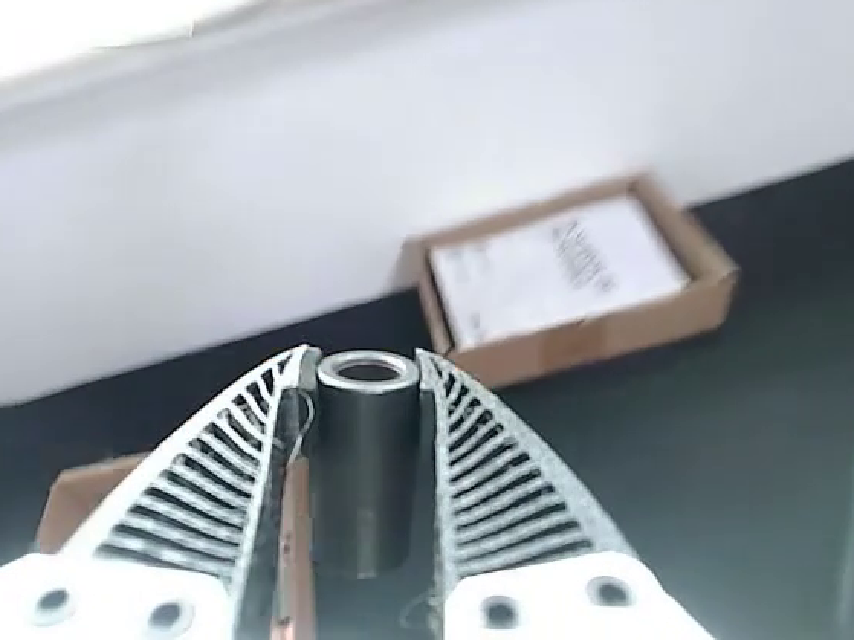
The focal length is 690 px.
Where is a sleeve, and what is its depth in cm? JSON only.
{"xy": [367, 495], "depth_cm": 12.2}
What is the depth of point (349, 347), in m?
0.52
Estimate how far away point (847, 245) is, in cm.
45.9
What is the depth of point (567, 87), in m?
0.44
